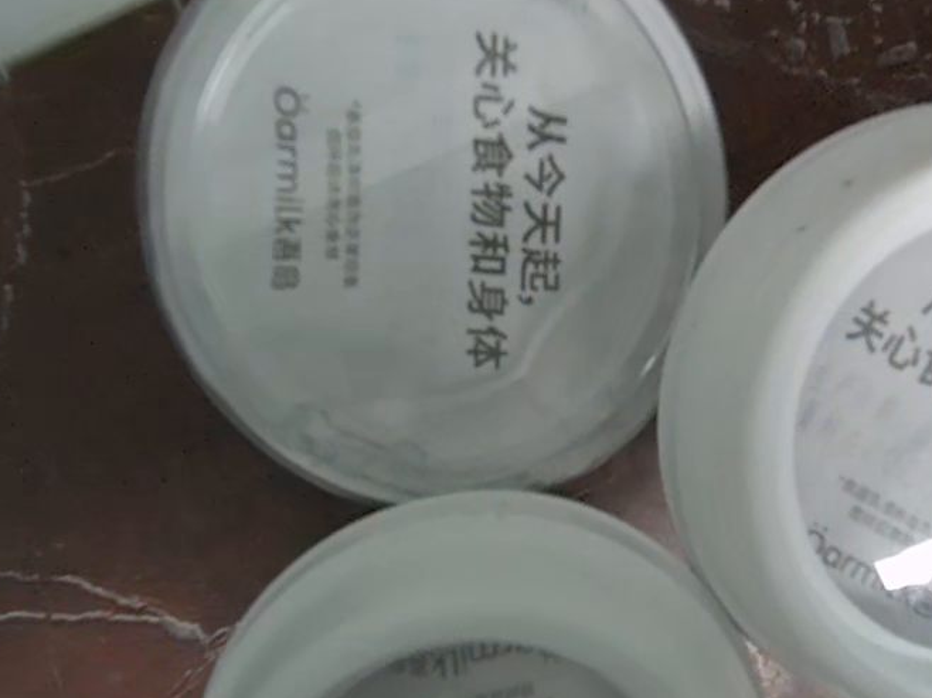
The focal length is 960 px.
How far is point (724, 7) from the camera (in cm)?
17.3
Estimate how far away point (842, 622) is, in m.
0.108
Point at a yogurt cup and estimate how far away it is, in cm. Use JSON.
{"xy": [428, 135], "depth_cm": 11.8}
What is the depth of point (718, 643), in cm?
11.0
